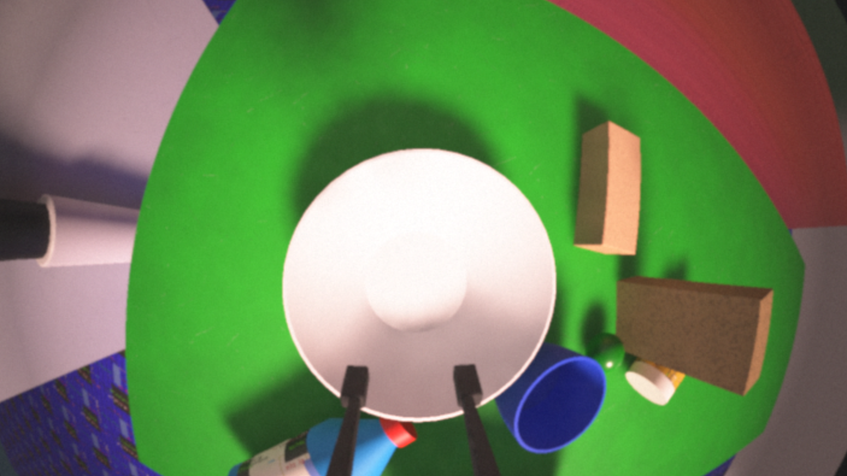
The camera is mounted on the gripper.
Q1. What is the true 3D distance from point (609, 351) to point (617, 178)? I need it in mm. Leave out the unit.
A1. 150

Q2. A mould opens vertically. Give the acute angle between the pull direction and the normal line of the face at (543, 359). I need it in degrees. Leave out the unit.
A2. 88

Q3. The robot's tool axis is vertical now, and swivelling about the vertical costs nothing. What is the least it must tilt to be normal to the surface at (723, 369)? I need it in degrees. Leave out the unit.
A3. 90

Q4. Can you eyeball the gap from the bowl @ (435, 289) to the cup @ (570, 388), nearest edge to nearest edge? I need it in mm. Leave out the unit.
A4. 12

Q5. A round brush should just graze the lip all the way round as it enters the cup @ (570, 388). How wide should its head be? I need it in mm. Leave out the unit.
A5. 78

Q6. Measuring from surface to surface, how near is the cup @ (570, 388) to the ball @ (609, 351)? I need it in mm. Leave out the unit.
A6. 18

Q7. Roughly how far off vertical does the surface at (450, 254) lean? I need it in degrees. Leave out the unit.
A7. 89

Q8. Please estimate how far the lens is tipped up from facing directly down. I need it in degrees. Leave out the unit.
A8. 9

